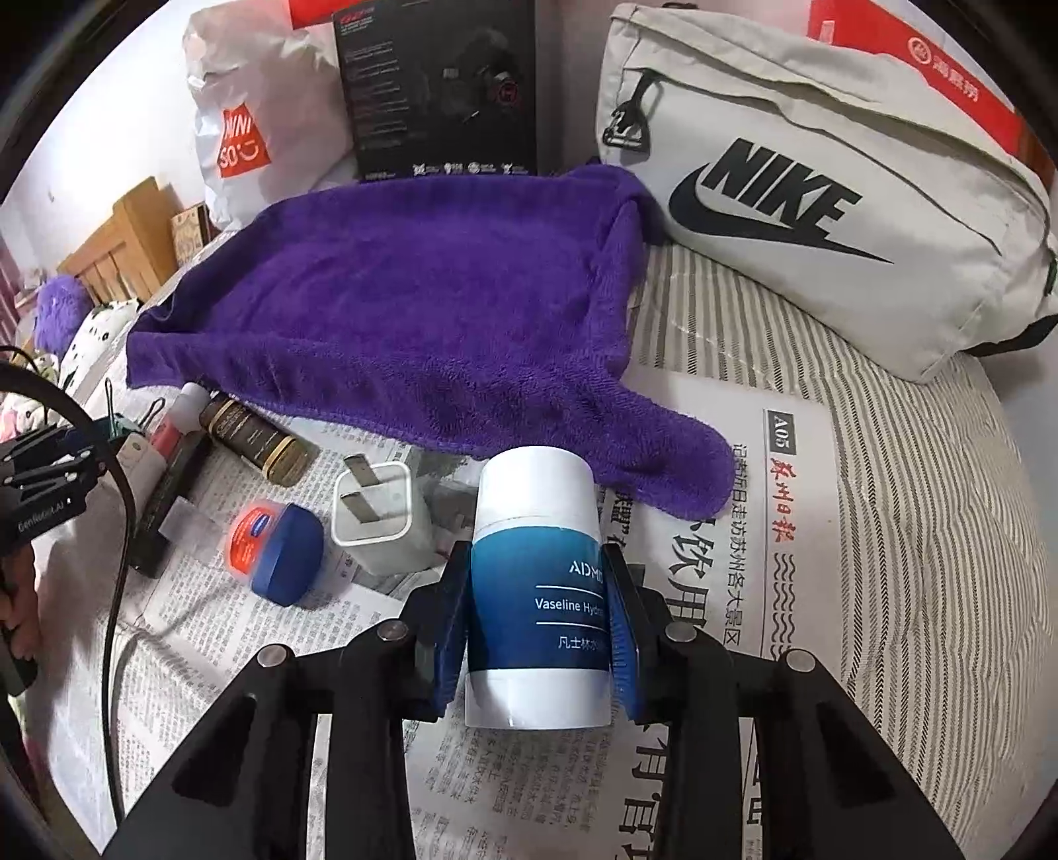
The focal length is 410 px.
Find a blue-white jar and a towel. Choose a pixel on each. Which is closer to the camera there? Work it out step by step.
Blue-white jar: at (537, 655), depth ≈ 8.0 cm
Towel: at (453, 315), depth ≈ 20.0 cm
Depths: 8.0 < 20.0
Closer to the camera: blue-white jar
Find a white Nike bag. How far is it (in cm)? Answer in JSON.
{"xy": [820, 171], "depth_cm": 14.4}
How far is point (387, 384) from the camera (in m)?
0.139
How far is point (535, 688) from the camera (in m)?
0.076
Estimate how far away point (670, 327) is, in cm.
20.0
